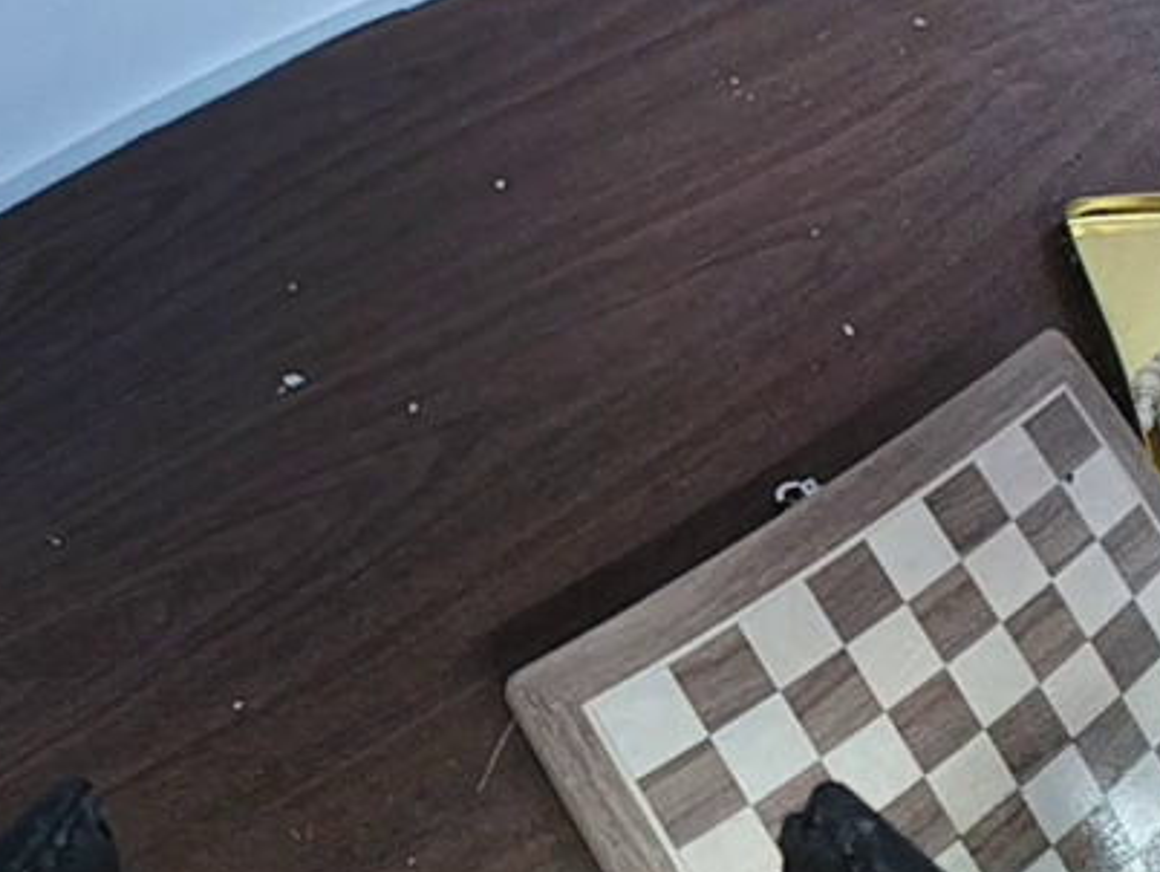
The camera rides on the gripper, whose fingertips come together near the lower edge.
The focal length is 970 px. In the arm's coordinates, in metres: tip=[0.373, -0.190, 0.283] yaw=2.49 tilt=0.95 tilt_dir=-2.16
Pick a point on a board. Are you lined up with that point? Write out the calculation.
Board: pixel (996, 636)
Where the gripper would land, going straight down: (505, 852)
Error right in the picture ≈ 0.191 m
Error up in the picture ≈ 0.066 m
Picture right, in the arm's axes = (cos(yaw), sin(yaw)) = (cos(2.49), sin(2.49)) = (-0.795, 0.606)
Picture up, in the arm's axes = (-sin(yaw), cos(yaw)) = (-0.606, -0.795)
Move = error right · picture right + error up · picture up = 0.191 · (-0.795, 0.606) + 0.066 · (-0.606, -0.795) = (-0.192, 0.063) m
New position = tip + move = (0.373, -0.190) + (-0.192, 0.063) = (0.181, -0.127) m
Length of the move = √((-0.192)² + 0.063²) = 0.202 m
Lined up (within 0.02 m)? 0.202 ≥ 0.02, so no
